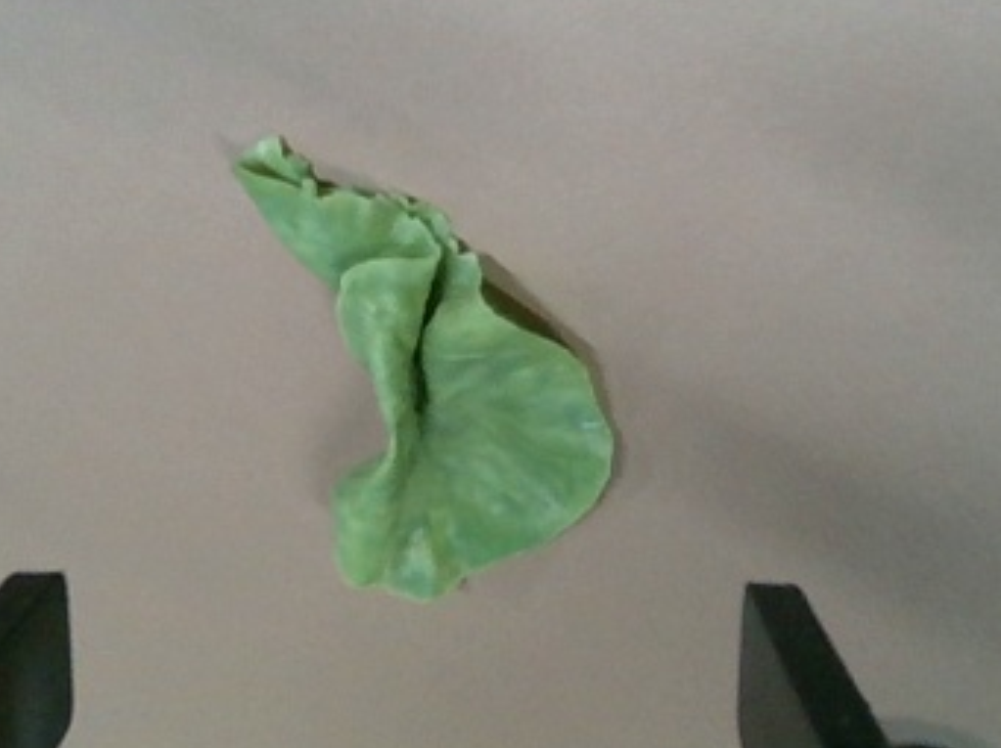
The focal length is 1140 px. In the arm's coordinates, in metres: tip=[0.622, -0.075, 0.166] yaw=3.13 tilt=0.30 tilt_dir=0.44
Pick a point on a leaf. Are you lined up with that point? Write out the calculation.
Leaf: at (500, 438)
Where the gripper would land: (604, 300)
Error right in the picture ≈ -0.030 m
Error up in the picture ≈ -0.042 m
Picture right, in the arm's axes = (cos(yaw), sin(yaw)) = (cos(3.13), sin(3.13)) = (-1.000, 0.012)
Picture up, in the arm's axes = (-sin(yaw), cos(yaw)) = (-0.012, -1.000)
Move = error right × picture right + error up × picture up = -0.030 × (-1.000, 0.012) + (-0.042) × (-0.012, -1.000) = (0.031, 0.042) m
Goal = tip + move = (0.622, -0.075) + (0.031, 0.042) = (0.653, -0.033) m
Distance to move = √(0.031² + 0.042²) = 0.052 m
Lined up (within 0.02 m)? 0.052 ≥ 0.02, so no
